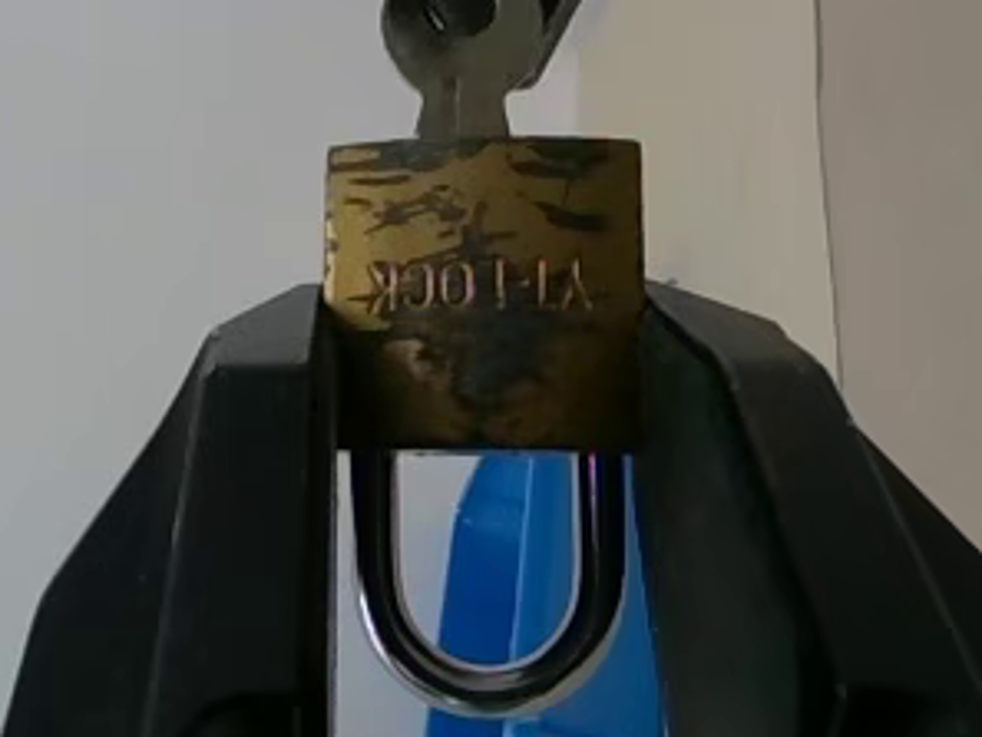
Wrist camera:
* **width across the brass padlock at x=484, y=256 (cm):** 2.3
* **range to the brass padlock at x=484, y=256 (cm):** 9.4
